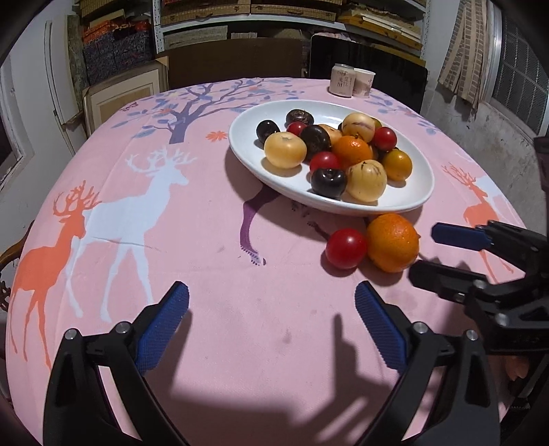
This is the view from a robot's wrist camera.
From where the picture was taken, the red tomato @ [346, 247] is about 14 cm away.
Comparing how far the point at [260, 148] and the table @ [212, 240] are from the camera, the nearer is the table @ [212, 240].
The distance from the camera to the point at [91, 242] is 15 cm.
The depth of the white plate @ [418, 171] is 22 cm.
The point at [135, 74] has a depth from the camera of 83 cm.
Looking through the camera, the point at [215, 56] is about 92 cm away.
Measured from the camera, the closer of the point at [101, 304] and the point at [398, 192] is the point at [101, 304].
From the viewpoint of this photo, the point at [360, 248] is 14 cm away.
